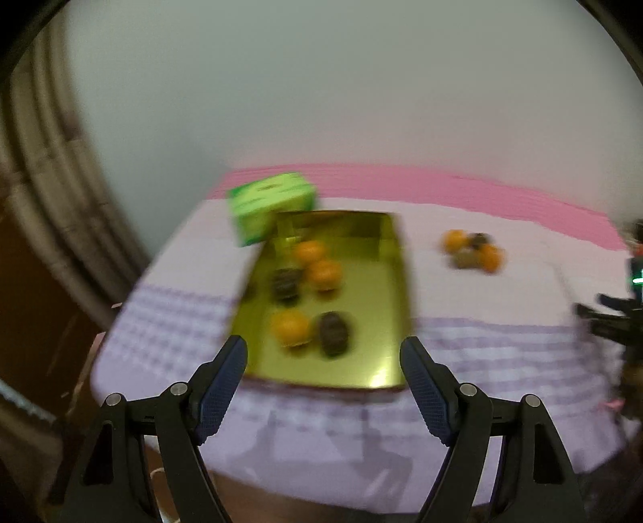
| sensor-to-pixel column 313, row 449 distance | 18.8 centimeters. |
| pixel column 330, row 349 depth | 24.1 centimeters. |
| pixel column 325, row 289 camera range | 29.7 centimeters. |
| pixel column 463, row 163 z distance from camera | 47.3 centimeters. |
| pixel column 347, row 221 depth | 34.9 centimeters. |
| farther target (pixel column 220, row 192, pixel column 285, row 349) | Pixel column 220, row 192. |
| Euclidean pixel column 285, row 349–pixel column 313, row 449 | 11.3 centimeters. |
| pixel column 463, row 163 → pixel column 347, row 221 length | 36.9 centimeters. |
